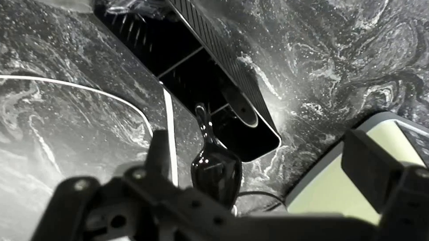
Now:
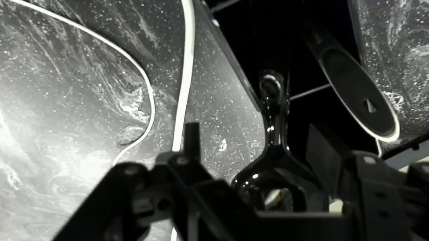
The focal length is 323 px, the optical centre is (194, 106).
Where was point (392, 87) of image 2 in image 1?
[308, 99]
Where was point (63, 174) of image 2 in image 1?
hidden
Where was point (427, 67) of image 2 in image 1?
[326, 83]
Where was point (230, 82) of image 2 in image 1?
hidden
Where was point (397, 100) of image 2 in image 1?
[317, 108]
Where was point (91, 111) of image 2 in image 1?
[112, 145]
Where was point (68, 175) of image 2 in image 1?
hidden
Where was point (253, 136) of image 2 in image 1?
hidden
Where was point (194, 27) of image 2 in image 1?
hidden
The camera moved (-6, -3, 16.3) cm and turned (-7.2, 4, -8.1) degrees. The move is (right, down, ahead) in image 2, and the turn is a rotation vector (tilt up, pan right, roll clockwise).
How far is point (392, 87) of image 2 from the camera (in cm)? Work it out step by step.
In image 1: (308, 99)
Lens distortion: small
Corrected for the turn = (308, 99) rotated by (7.2, -4, 8.1) degrees = (287, 73)
Disparity in x = 287 - 392 = -105 px
Pixels from centre = 287 - 194 = 93 px
Depth = (focal length · move right - pixels from centre · move ahead) / disparity = (323 · (-6) - 93 · 16.3) / (-105) = (-1938 - 1515.9) / (-105) = -3453.9 / (-105) = 32.9 cm
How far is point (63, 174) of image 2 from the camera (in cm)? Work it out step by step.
In image 1: hidden, so can't triangulate
Depth ≈ 46.4 cm
